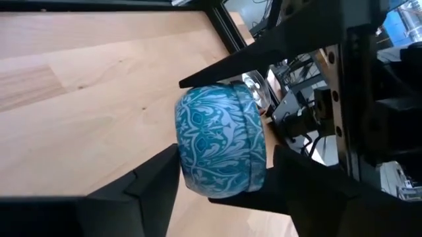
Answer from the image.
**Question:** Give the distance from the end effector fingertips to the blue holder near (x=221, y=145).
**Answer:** 1.7 centimetres

